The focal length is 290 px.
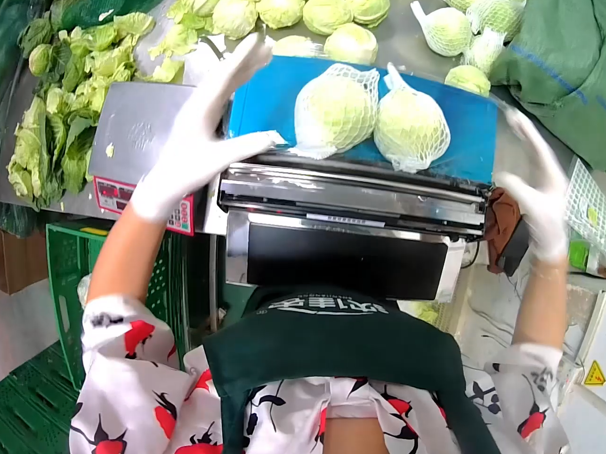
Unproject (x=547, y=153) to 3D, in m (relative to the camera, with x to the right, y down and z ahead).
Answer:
(0.254, -0.081, 0.217)

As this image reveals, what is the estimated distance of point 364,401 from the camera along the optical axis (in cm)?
19.1

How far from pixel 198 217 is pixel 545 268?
656 mm

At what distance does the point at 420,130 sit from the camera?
349 mm

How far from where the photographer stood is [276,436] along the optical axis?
163 mm

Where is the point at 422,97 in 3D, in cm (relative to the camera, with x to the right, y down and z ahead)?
(16.3, -18.5, 35.6)

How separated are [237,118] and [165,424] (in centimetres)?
43.9

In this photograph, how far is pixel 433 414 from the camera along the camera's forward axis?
181 millimetres

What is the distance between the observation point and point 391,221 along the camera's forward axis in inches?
20.63

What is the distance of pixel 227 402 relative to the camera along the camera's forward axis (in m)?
0.197

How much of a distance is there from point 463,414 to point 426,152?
1.076 ft

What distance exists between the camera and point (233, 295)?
4.612ft

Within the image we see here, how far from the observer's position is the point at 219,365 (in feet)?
0.738

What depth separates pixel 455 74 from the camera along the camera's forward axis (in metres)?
0.521

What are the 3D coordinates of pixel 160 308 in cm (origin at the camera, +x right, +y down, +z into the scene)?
(-42.4, 23.3, 75.6)

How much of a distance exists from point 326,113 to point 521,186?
0.245 m
